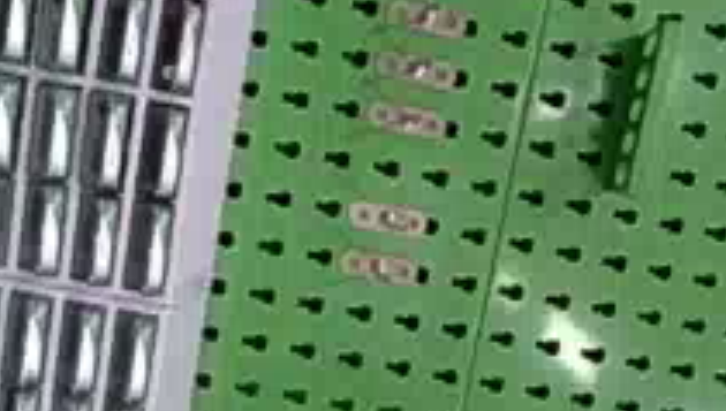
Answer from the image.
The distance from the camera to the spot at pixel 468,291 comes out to 29.4 inches.
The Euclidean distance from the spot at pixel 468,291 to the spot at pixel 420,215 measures 3.6 inches.
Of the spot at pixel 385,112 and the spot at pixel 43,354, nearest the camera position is the spot at pixel 43,354.
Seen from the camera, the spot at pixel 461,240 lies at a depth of 29.2 inches.
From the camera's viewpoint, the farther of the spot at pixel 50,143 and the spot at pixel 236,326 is the spot at pixel 236,326.
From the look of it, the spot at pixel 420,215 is 29.2 inches from the camera.
